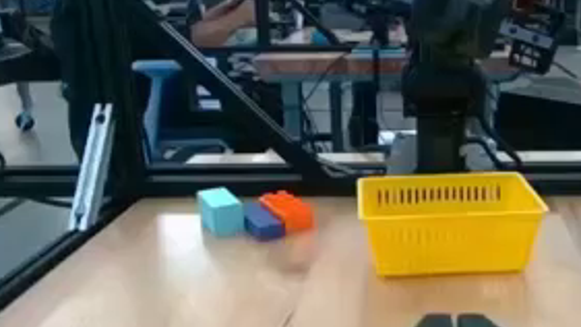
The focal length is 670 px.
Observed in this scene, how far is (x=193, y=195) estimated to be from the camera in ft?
2.613

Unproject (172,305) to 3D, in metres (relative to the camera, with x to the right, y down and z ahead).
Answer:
(-0.089, 0.110, 0.530)

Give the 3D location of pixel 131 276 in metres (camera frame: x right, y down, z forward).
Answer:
(-0.132, 0.097, 0.590)

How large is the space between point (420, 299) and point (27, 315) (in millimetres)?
297

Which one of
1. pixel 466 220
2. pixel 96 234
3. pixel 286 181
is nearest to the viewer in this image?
pixel 466 220

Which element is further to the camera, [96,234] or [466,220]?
[96,234]

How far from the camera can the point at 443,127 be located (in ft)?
2.392

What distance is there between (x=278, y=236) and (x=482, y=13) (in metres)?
0.280

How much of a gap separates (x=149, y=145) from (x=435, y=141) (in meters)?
0.360

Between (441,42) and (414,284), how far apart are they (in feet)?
0.659

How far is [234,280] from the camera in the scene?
56.4cm

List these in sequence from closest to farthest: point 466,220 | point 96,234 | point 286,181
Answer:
point 466,220, point 96,234, point 286,181

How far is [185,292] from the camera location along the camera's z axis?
54.9 centimetres

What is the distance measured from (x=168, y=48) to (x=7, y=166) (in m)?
0.288

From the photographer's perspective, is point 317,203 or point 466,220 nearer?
point 466,220

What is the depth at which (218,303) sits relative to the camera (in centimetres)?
52.8

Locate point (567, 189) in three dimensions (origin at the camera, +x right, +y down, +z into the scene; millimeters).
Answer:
(308, 27, 710)

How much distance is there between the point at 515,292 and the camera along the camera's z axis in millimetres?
499

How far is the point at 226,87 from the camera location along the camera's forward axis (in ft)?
2.491

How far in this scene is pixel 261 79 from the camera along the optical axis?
6.881 feet

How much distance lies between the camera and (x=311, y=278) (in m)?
0.556

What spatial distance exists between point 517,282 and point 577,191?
24.5 cm

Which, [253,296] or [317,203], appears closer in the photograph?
[253,296]
